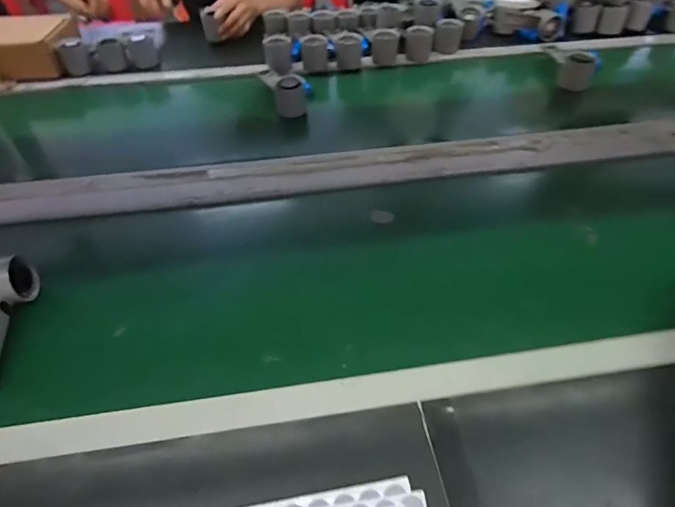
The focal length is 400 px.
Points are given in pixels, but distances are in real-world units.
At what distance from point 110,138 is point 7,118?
0.682ft

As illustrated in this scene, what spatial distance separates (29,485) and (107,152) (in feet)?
3.044

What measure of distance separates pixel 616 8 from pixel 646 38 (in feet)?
0.617

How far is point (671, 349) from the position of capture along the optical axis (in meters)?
0.431

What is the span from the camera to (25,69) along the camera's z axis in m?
0.868

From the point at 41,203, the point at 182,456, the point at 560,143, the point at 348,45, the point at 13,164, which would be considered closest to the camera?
the point at 182,456

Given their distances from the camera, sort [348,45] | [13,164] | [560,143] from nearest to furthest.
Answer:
[560,143]
[348,45]
[13,164]

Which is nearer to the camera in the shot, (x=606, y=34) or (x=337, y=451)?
(x=337, y=451)

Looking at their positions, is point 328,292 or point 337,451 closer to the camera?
point 337,451

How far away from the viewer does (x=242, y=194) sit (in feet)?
2.066

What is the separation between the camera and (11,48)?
2.713 feet

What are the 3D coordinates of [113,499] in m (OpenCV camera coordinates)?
(-0.193, 0.212, 0.346)

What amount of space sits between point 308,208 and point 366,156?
0.153 m

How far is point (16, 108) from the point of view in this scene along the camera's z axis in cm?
89.9

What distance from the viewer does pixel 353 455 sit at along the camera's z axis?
0.370 metres

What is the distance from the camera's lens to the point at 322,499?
1.126ft

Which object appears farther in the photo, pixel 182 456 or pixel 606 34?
pixel 606 34

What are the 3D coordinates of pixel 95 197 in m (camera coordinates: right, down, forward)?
(-0.372, -0.087, 0.617)

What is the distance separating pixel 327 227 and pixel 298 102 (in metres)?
0.244

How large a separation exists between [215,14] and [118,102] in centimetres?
31.8

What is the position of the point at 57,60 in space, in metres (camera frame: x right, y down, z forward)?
(-0.612, -0.423, 0.877)

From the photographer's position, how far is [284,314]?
76.7cm

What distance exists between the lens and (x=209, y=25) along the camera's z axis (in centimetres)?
95.9
